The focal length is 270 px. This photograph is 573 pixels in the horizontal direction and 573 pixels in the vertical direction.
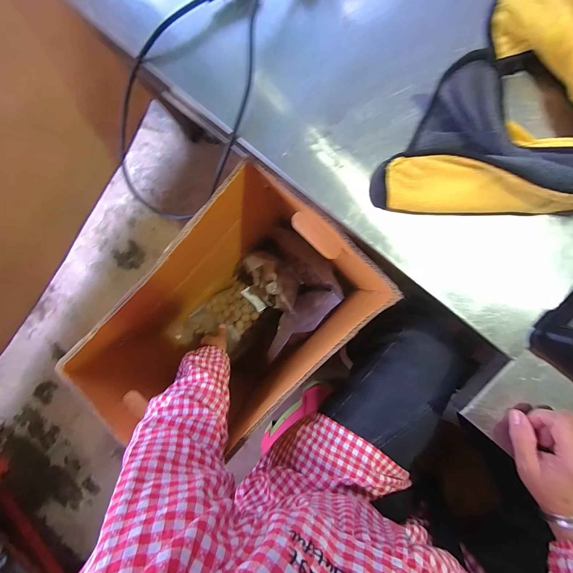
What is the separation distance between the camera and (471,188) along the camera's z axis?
0.28 metres

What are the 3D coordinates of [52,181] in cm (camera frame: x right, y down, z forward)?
(-61.5, -27.7, 71.9)

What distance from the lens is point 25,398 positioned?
99.9cm

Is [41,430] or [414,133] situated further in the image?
[41,430]

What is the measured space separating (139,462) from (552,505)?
1.343 ft

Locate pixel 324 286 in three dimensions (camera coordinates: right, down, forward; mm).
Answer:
(100, -1, 698)

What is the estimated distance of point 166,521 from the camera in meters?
0.19

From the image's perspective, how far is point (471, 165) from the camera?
10.90 inches

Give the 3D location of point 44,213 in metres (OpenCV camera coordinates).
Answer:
(-0.672, -0.204, 0.761)

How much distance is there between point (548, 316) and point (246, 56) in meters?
0.45

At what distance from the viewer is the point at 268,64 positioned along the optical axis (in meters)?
0.32

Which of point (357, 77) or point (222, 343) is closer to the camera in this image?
point (357, 77)

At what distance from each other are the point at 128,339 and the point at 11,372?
840mm

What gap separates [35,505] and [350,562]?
1.38 meters

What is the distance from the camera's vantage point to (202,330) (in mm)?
740

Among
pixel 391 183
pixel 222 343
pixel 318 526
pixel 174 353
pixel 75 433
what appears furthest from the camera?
pixel 75 433

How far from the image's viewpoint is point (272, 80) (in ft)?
1.04

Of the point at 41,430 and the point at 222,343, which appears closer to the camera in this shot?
the point at 222,343

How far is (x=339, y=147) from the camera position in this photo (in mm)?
319

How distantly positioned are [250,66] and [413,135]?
0.678 ft

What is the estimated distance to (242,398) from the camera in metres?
0.71

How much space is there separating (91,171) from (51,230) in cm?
21.2

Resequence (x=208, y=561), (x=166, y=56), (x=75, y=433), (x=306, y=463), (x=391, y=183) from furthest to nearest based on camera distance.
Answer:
(x=75, y=433) → (x=306, y=463) → (x=166, y=56) → (x=391, y=183) → (x=208, y=561)
